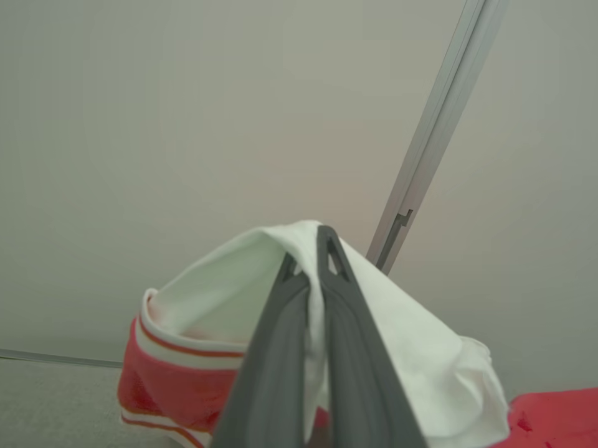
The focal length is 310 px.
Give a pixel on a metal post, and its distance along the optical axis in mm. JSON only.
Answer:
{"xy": [435, 137], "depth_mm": 454}

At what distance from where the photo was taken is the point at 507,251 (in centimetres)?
55.2

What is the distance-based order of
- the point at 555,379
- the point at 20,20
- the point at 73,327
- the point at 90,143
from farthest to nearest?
1. the point at 555,379
2. the point at 73,327
3. the point at 90,143
4. the point at 20,20

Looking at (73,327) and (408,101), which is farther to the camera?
(73,327)

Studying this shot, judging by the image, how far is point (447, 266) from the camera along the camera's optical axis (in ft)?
1.869

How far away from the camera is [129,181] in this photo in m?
0.481

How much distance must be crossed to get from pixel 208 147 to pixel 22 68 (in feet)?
0.805

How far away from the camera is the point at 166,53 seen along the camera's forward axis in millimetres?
408

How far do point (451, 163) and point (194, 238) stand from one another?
44.1cm

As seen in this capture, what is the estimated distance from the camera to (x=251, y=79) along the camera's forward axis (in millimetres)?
428

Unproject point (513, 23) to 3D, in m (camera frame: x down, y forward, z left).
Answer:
(-0.280, 0.383, -0.297)

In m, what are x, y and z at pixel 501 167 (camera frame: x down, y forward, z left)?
(-0.095, 0.476, -0.335)

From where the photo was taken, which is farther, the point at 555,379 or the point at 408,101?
the point at 555,379

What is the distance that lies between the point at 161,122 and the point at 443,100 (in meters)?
0.414

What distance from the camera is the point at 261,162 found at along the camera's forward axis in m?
0.484

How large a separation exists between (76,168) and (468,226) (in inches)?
25.24

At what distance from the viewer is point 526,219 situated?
0.521 metres

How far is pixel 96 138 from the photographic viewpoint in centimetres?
45.1
